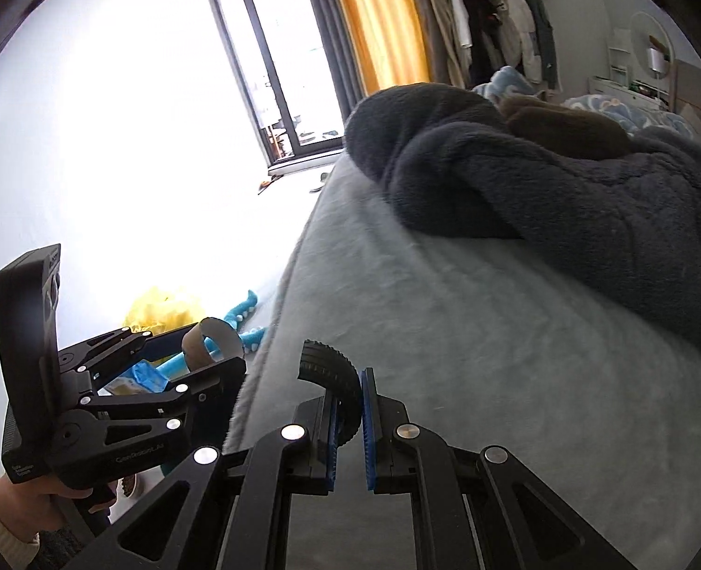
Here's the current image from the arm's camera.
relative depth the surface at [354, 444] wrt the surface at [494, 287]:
-9 cm
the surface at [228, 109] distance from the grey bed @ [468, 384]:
216 cm
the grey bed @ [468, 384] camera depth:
17 cm
